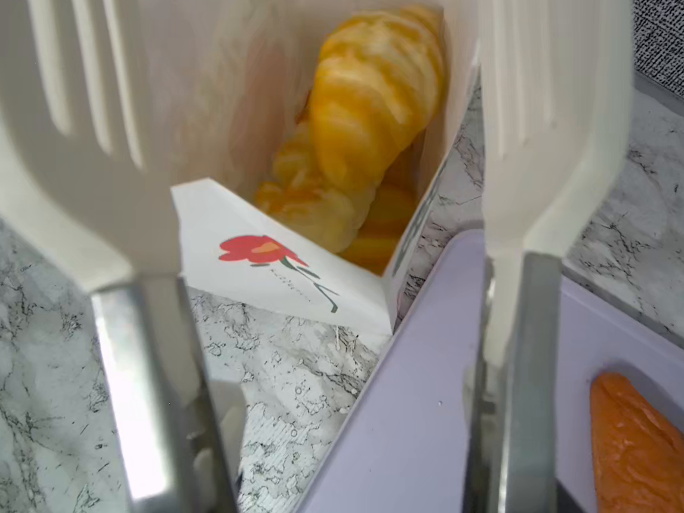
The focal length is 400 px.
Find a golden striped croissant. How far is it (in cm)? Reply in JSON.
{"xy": [382, 78], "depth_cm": 20.0}
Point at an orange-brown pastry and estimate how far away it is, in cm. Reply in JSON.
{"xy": [665, 498], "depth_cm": 26.8}
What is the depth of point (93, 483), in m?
0.34
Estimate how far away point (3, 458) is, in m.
0.34
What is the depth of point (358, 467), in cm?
32.3
